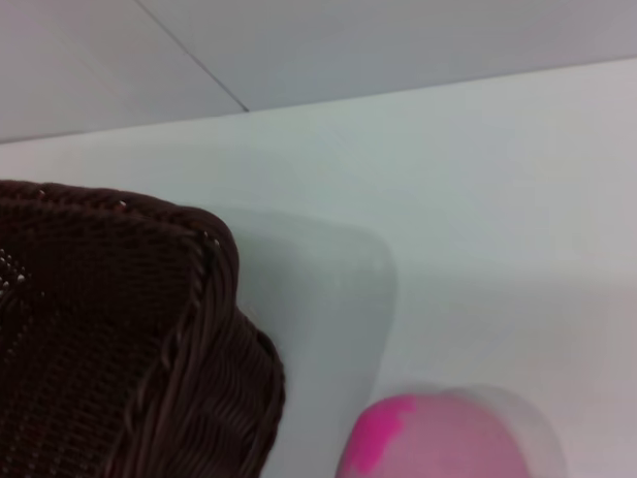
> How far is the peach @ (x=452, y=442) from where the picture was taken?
approximately 0.211 m
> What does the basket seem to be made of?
It seems to be made of dark brown woven wicker or plastic strands.
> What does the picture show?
A dark brown woven basket and a rounded pink object sit on a white surface.
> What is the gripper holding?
Nothing that can be seen.
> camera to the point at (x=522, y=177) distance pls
approximately 0.283 m
